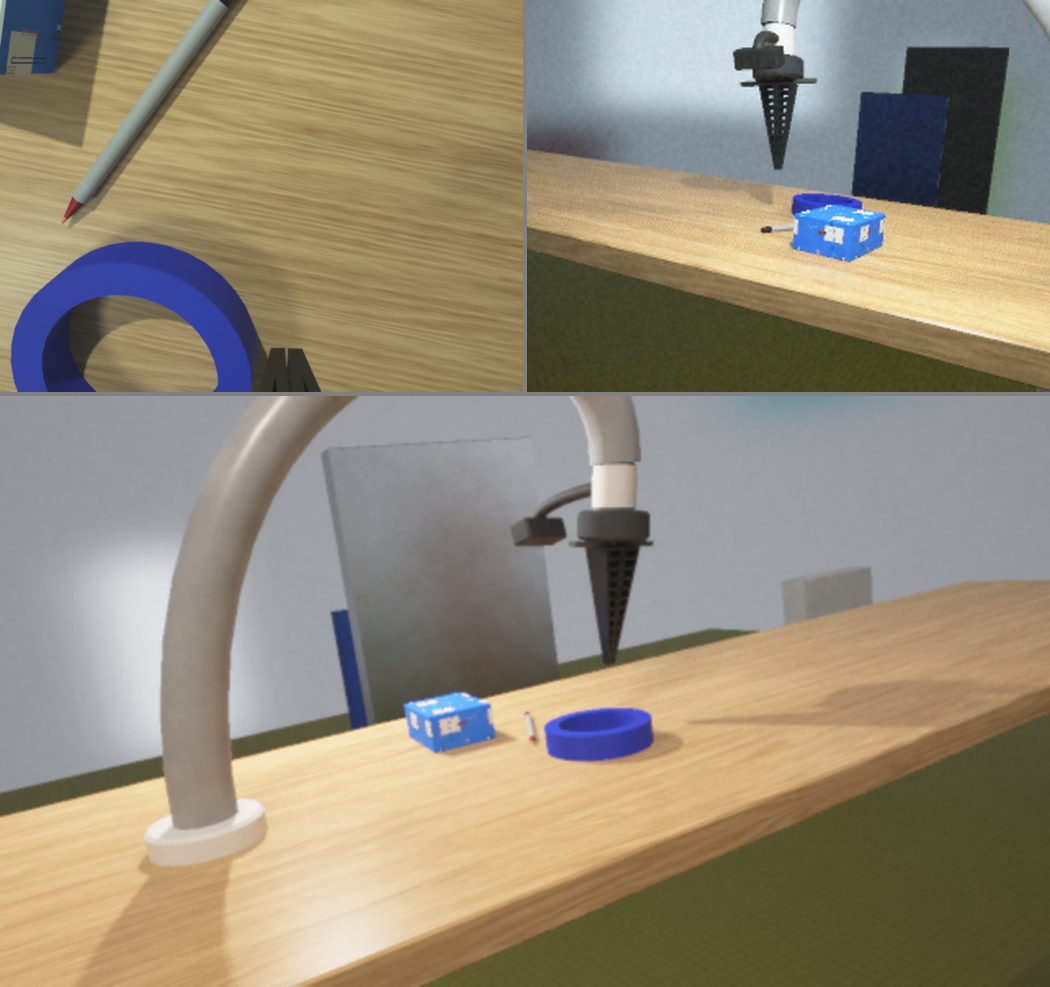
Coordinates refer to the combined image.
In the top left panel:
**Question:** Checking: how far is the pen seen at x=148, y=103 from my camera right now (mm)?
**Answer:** 190

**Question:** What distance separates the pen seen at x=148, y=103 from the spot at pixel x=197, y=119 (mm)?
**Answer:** 20

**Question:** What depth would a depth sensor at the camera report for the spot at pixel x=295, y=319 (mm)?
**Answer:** 216

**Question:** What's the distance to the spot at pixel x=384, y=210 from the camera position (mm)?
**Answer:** 200

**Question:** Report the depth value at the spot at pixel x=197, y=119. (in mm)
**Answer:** 197

